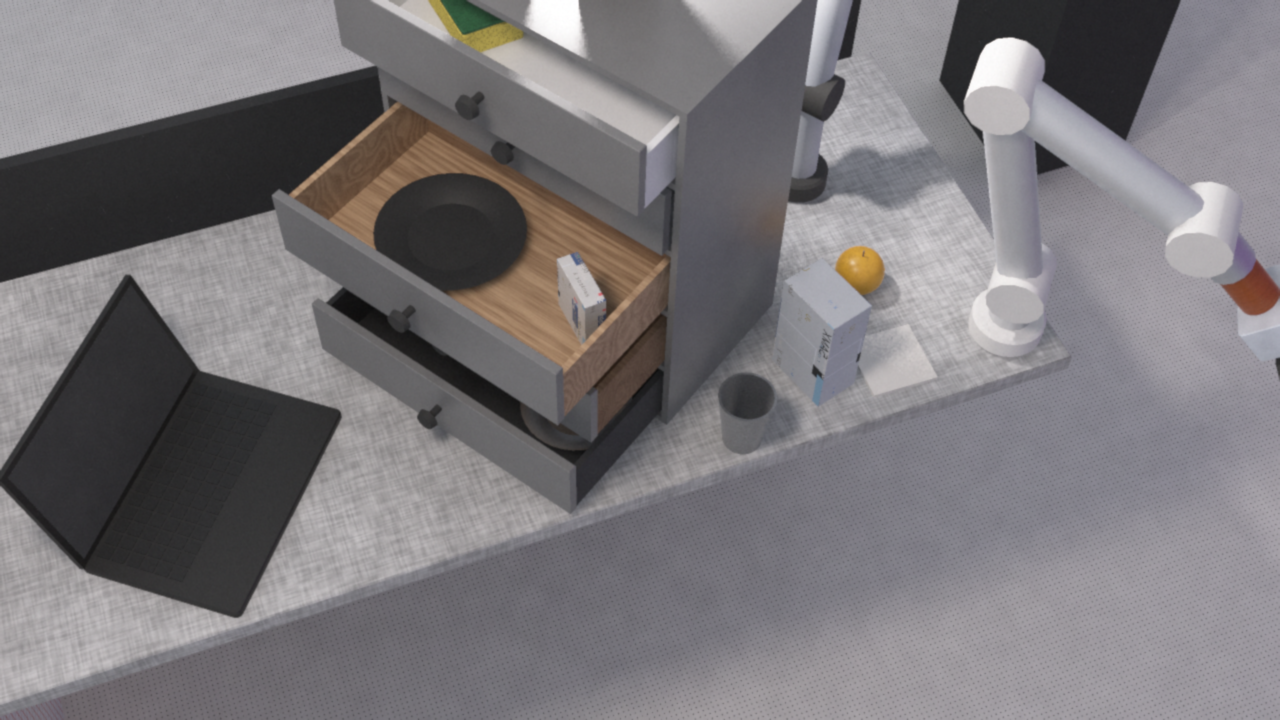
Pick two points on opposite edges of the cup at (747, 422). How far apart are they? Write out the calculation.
Physical span ~ 10.2 cm
Endpoints: (747, 372), (747, 453)
Span in pixels = 453 - 372 = 81 px
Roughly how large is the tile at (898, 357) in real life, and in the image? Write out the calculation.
Physical span ~ 8.9 cm
Endpoints: (859, 369), (922, 351)
Span in pixels = sqrt((922 - 859)**2 + (369 - 351)**2) = 66 px
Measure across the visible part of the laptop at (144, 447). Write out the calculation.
Physical span ~ 31.5 cm
Endpoints: (52, 388), (282, 535)
Span in pixels = sqrt((282 - 52)**2 + (535 - 388)**2) = 273 px
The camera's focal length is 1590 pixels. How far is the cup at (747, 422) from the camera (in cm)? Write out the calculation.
Depth = focal length * physical span / span in pixels = 1590 * 10.2 / 81 = 200.2 cm
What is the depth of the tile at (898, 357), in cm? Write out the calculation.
Depth = focal length * physical span / span in pixels = 1590 * 8.9 / 66 = 214.4 cm
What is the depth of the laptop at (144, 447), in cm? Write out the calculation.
Depth = focal length * physical span / span in pixels = 1590 * 31.5 / 273 = 183.5 cm
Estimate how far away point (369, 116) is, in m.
2.24
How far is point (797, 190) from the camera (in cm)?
222.3
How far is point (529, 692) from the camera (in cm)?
277.8
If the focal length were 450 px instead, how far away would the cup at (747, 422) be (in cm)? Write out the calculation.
Depth = focal length * physical span / span in pixels = 450 * 10.2 / 81 = 56.7 cm
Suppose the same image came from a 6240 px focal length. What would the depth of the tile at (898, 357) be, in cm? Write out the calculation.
Depth = focal length * physical span / span in pixels = 6240 * 8.9 / 66 = 841.5 cm
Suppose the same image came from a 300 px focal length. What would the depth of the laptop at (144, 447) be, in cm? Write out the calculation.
Depth = focal length * physical span / span in pixels = 300 * 31.5 / 273 = 34.6 cm
